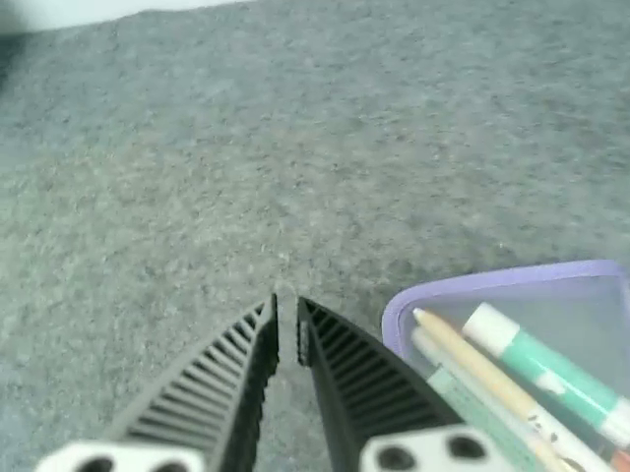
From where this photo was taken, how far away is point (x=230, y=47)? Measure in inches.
I'd estimate 14.8 in.
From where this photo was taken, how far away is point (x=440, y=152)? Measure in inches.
I'd estimate 12.0 in.
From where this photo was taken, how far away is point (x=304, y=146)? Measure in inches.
I'd estimate 12.4 in.
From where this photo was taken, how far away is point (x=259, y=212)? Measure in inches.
I'd estimate 11.3 in.
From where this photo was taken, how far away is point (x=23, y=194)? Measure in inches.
I'd estimate 12.1 in.
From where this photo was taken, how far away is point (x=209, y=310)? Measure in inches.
I'd estimate 10.0 in.
